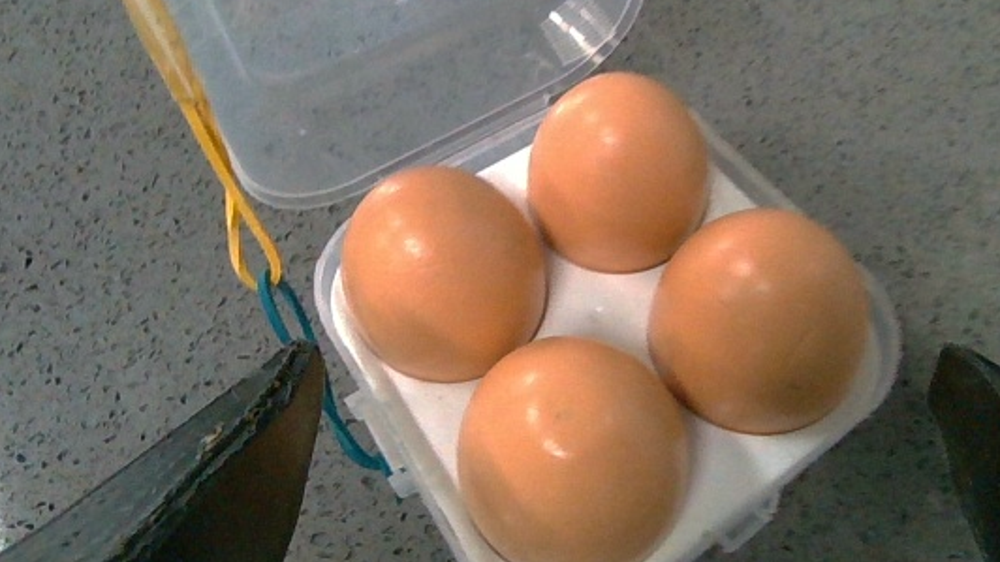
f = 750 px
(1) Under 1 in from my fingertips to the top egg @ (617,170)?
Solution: no
